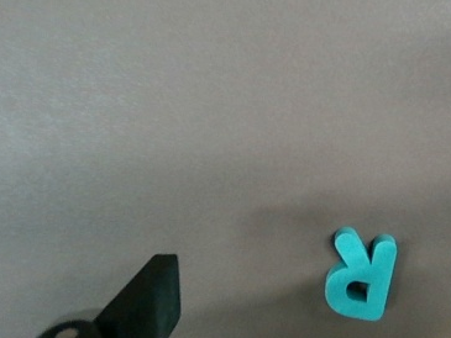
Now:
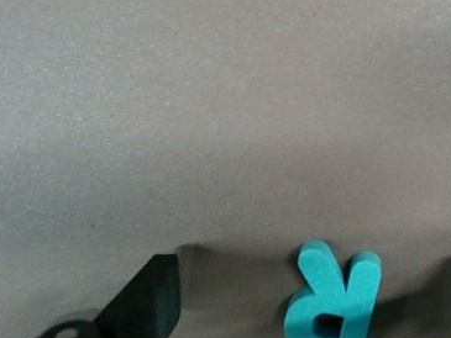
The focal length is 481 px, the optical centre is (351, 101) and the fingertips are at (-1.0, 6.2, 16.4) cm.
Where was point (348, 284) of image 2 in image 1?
[372, 259]
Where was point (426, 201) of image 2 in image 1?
[428, 196]
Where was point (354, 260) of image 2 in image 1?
[375, 241]
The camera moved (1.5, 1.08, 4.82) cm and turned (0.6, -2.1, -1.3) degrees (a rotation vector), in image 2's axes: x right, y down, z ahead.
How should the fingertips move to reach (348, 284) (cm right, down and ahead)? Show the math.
Match in image 1: (372, 259)
Lens distortion: small
Without the rotation = (372, 259) rotated by (-0.6, 2.1, 1.3) degrees = (386, 266)
Disparity in x = 386 − 348 = 38 px
Pixels from centre = 386 − 351 = 35 px
Depth = (focal length × move right − pixels from centre × move ahead) / disparity = (481 × 1.5 − 35 × 4.82) / 38 = (721.5 − 168.7) / 38 = 552.8 / 38 = 14.5 cm
Right of the camera = (x − centre x) × depth / focal length = (348 − 351) × 14.5 / 481 = -0.1 cm
Down from the camera = (y − centre y) × depth / focal length = (284 − 101) × 14.5 / 481 = 5.5 cm
From the fingertips = (right, down, depth) − fingertips = (-0.1, 5.5, 14.5) − (-1.0, 6.2, 16.4) = (0.9, -0.7, -1.9) cm
Between the fingers? yes
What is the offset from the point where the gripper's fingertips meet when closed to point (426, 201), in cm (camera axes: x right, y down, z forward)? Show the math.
Match in image 1: (428, 196)
Lens distortion: small
Without the rotation = (428, 196) rotated by (-0.6, 2.1, 1.3) degrees = (444, 204)
Disparity in x = 444 − 426 = 18 px
Pixels from centre = 444 − 351 = 93 px
Depth = (focal length × move right − pixels from centre × move ahead) / disparity = (481 × 1.5 − 93 × 4.82) / 18 = (721.5 − 448.26) / 18 = 273.24 / 18 = 15.2 cm
Right of the camera = (x − centre x) × depth / focal length = (426 − 351) × 15.2 / 481 = 2.4 cm
Down from the camera = (y − centre y) × depth / focal length = (201 − 101) × 15.2 / 481 = 3.2 cm
From the fingertips = (right, down, depth) − fingertips = (2.4, 3.2, 15.2) − (-1.0, 6.2, 16.4) = (3.4, -3.0, -1.2) cm
Between the fingers? no
